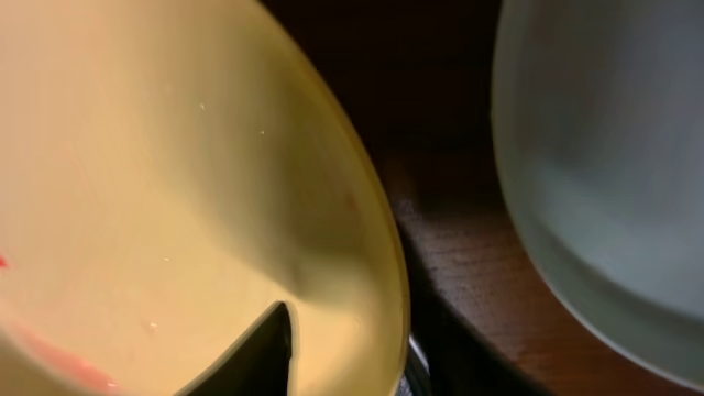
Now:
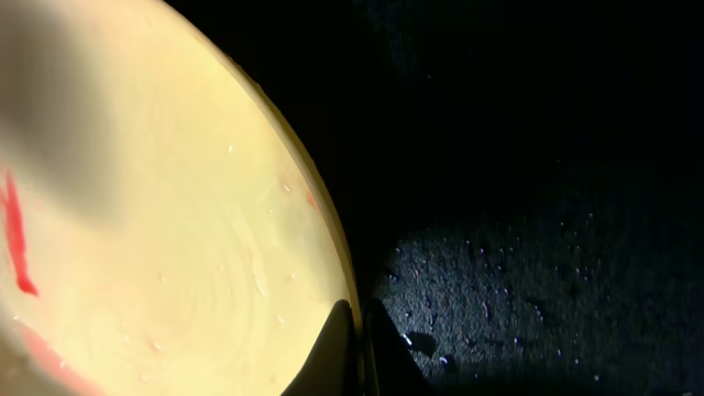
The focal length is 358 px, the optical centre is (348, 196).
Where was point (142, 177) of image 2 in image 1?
out of view
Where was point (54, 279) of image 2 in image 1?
out of view
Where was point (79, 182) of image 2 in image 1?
out of view
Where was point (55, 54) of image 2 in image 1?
out of view
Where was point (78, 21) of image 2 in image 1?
out of view
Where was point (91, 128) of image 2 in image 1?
out of view
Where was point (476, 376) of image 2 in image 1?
out of view
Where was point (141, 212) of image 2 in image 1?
out of view
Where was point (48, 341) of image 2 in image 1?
out of view
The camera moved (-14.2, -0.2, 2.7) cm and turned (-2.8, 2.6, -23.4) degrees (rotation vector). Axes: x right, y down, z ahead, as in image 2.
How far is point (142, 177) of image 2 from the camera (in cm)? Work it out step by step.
Same point in image 1: out of view, so can't triangulate
Depth by eye ≈ 12.4 cm
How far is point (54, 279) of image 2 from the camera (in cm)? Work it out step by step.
Same point in image 1: out of view, so can't triangulate
Depth by eye ≈ 14.5 cm
